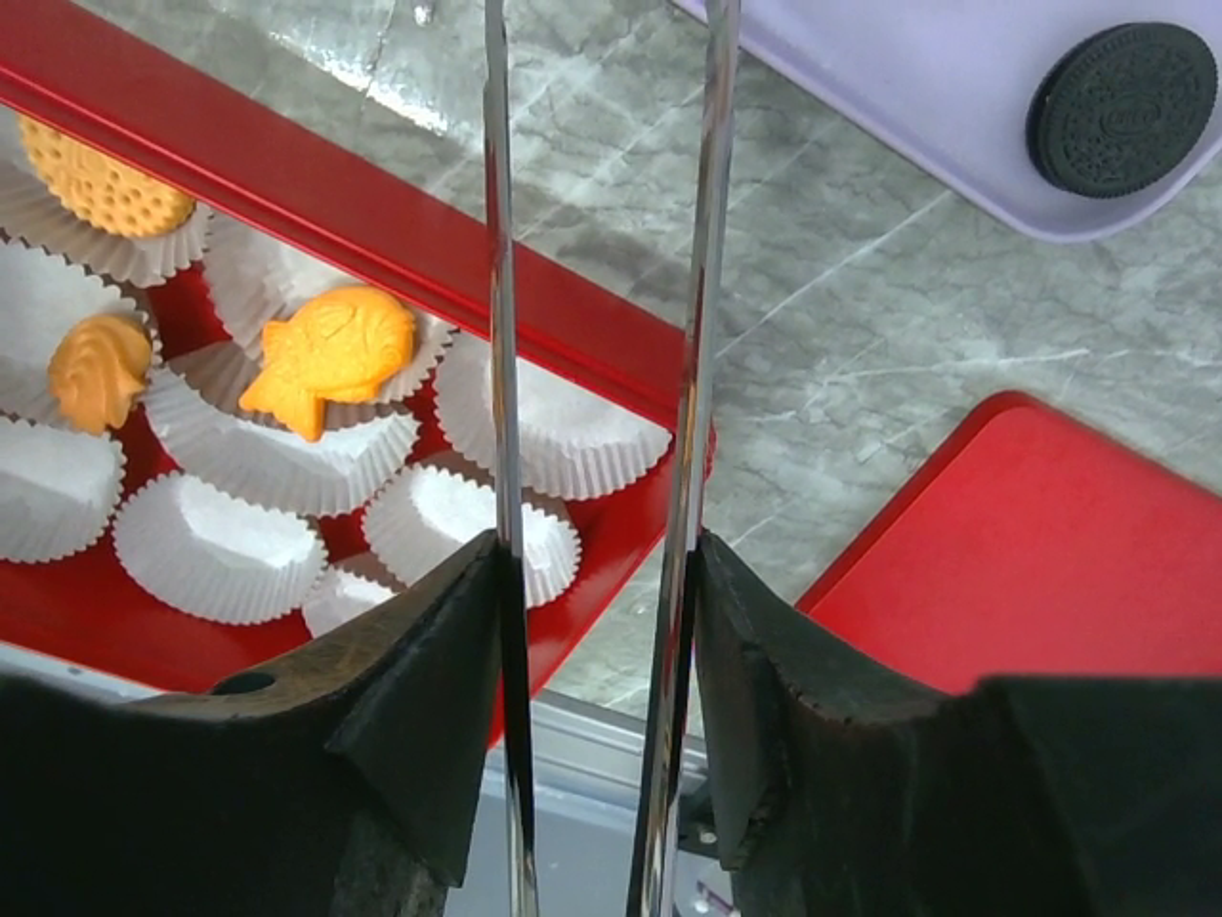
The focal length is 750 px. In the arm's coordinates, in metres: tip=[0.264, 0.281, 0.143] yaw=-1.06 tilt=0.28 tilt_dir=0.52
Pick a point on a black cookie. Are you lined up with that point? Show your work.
Black cookie: pixel (1121, 109)
Going straight down, the gripper lands at: (610, 369)
Offset right in the image ≈ 0.142 m
Offset up in the image ≈ 0.060 m
Image right, in the arm's axes = (cos(yaw), sin(yaw)) = (cos(-1.06), sin(-1.06)) = (0.489, -0.872)
Image up, in the arm's axes = (-sin(yaw), cos(yaw)) = (0.872, 0.489)
Move = offset right × image right + offset up × image up = 0.142 × (0.489, -0.872) + 0.060 × (0.872, 0.489) = (0.122, -0.094) m
Target = tip + move = (0.264, 0.281) + (0.122, -0.094) = (0.386, 0.187) m
Distance to move = √(0.122² + (-0.094)²) = 0.154 m
Lined up (within 0.02 m)? 0.154 ≥ 0.02, so no
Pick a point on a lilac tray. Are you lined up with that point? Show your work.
Lilac tray: pixel (940, 77)
Going straight down, the gripper lands at: (610, 369)
Offset right in the image ≈ 0.094 m
Offset up in the image ≈ 0.068 m
Image right, in the arm's axes = (cos(yaw), sin(yaw)) = (cos(-1.06), sin(-1.06)) = (0.489, -0.872)
Image up, in the arm's axes = (-sin(yaw), cos(yaw)) = (0.872, 0.489)
Move = offset right × image right + offset up × image up = 0.094 × (0.489, -0.872) + 0.068 × (0.872, 0.489) = (0.105, -0.049) m
Target = tip + move = (0.264, 0.281) + (0.105, -0.049) = (0.369, 0.232) m
Distance to move = √(0.105² + (-0.049)²) = 0.116 m
Lined up (within 0.02 m)? 0.116 ≥ 0.02, so no
